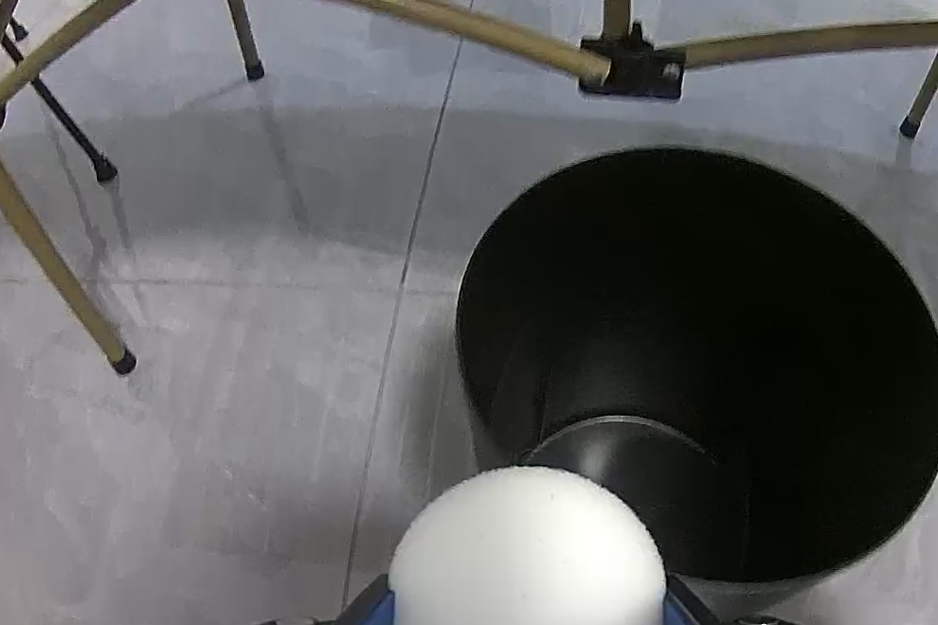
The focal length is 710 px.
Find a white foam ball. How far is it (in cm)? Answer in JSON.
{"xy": [530, 601], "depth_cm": 12.3}
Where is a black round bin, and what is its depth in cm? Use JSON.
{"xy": [894, 346], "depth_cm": 31.1}
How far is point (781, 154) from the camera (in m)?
0.720
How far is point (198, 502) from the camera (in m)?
0.527
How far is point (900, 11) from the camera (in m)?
0.916
